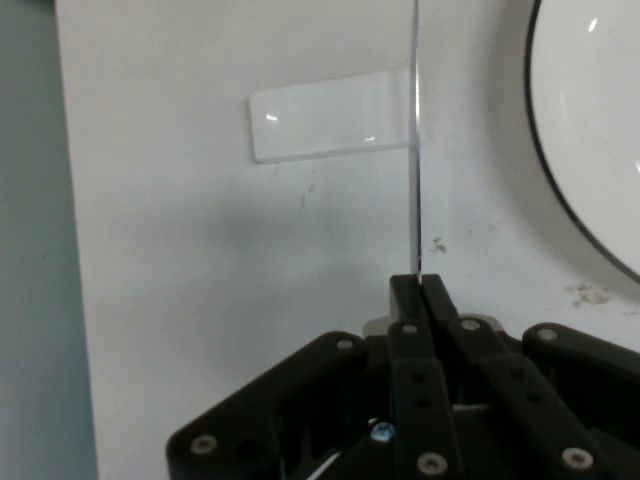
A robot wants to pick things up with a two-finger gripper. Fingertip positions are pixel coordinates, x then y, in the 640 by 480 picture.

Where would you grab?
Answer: [[335, 55], [338, 182]]

